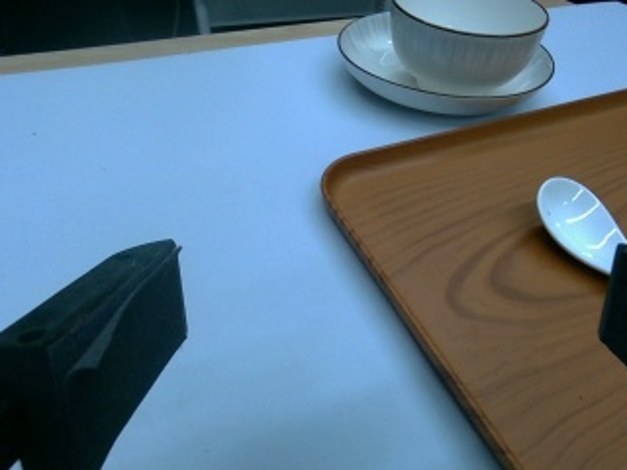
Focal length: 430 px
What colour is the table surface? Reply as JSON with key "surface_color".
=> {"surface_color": "white"}
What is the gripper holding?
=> The gripper isn't holding anything.
Tell me: the spoon at (580,224) or the surface at (347,40), which is nearer the camera?
=> The spoon at (580,224), by the look of it.
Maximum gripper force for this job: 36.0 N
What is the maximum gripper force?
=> 36.0 N
Would you say the surface at (408,104) or the surface at (63,26) is farther from the camera?
=> I'd go with the surface at (63,26).
The surface at (296,124) or the surface at (418,292): which one is nearer the camera?
=> That would be the surface at (418,292).
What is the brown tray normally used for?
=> Carrying or serving food and dishes
